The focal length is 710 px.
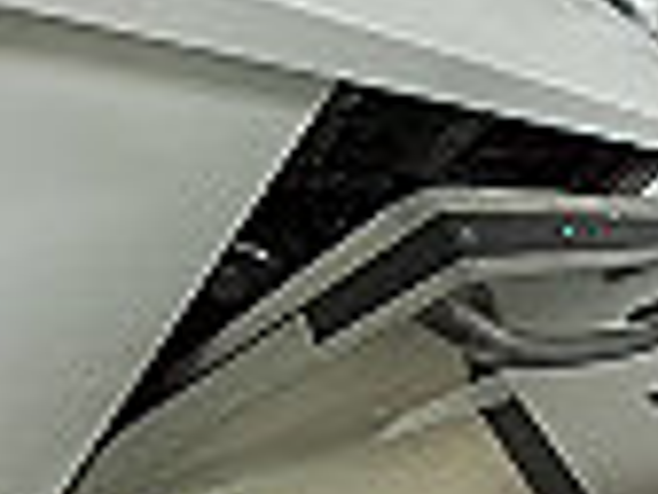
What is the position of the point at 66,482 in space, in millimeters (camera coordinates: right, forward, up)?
(-263, 723, -236)

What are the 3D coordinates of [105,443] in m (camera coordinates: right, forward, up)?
(-0.227, 0.734, -0.200)

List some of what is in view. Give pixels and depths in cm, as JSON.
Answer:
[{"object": "dishwasher", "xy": [466, 254], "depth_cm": 43.0}]

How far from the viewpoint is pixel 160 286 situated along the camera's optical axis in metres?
0.52

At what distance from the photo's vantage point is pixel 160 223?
0.47 m

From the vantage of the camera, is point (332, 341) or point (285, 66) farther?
point (332, 341)

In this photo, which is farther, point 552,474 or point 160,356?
point 552,474

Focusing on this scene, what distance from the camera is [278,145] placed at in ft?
1.49

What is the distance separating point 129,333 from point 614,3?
97.0 centimetres

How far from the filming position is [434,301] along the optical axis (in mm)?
455

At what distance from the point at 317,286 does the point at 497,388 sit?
1.08 m

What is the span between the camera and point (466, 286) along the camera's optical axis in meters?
0.44

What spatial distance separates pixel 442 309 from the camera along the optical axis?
46.0 centimetres

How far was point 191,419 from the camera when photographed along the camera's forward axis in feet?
2.28

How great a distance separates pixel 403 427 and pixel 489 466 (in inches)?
14.32

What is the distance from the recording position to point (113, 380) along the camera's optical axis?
2.002ft

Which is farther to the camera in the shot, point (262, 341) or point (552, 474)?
point (552, 474)

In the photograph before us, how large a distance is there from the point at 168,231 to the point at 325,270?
0.379ft
